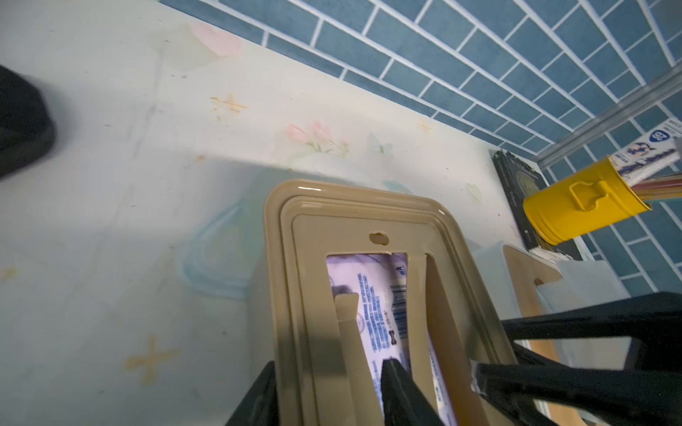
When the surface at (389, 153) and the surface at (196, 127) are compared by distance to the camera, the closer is the surface at (196, 127).
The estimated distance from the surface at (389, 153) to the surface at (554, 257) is 34.6 centimeters.
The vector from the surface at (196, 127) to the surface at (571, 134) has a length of 83.2 centimeters.
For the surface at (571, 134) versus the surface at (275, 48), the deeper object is the surface at (571, 134).
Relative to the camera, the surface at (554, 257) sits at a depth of 41.3 centimeters.
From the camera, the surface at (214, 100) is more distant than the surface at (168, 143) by 4.1 centimeters.
